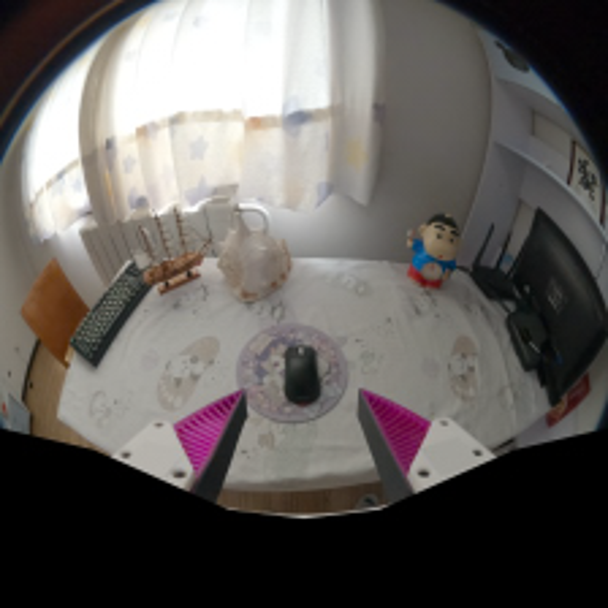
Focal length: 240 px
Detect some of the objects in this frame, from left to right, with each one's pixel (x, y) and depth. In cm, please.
white radiator: [109, 248]; 77.5 cm
wooden model ship: [172, 264]; 55.1 cm
conch seashell: [253, 264]; 53.6 cm
round purple mouse pad: [259, 367]; 46.1 cm
black computer mouse: [302, 381]; 41.2 cm
cartoon boy figurine: [438, 240]; 53.1 cm
black router: [492, 283]; 64.2 cm

